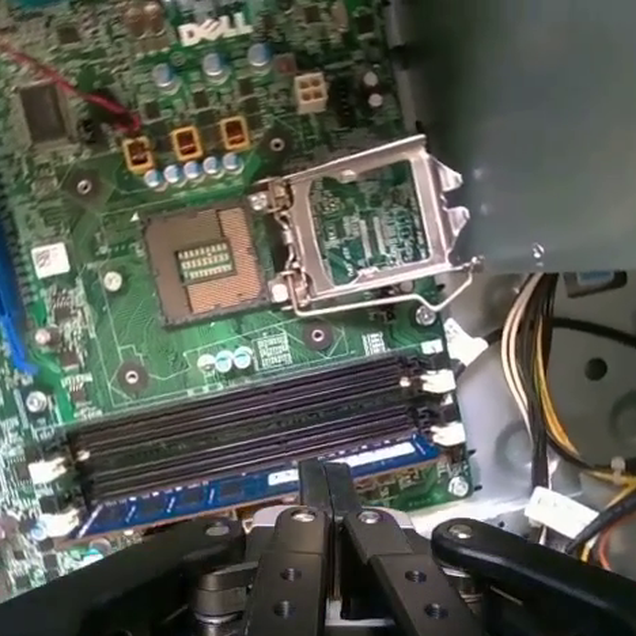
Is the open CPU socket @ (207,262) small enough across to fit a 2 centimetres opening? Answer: Nope
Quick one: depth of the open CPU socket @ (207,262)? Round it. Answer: Roughly 21 centimetres
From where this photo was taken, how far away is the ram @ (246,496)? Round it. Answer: Roughly 19 centimetres
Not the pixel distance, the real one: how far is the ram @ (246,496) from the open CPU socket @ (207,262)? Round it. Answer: Roughly 9 centimetres
